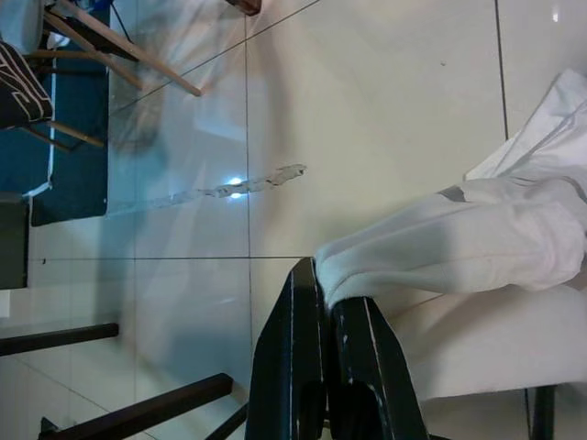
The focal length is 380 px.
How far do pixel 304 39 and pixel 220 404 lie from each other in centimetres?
99.0

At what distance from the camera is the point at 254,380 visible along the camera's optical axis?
6.5cm

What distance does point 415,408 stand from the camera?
63 mm

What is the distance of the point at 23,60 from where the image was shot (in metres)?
0.590

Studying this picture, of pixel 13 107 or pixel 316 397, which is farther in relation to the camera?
pixel 13 107

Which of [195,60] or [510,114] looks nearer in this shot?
[510,114]

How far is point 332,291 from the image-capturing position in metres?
0.080

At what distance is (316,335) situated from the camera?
0.232ft

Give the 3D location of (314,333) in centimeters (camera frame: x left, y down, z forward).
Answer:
(-0.3, 2.2, 7.1)

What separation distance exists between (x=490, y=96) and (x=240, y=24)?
0.722m

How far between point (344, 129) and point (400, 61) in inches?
7.00

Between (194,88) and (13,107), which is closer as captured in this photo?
(13,107)

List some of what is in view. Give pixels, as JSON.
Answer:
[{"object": "white garment", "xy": [459, 248]}]

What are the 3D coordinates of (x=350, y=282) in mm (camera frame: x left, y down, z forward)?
(-11, 14, 81)

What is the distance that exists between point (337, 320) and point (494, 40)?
2.487ft

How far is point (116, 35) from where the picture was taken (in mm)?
939

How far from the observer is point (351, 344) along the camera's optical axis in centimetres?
6.8

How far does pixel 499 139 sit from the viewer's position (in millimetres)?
640
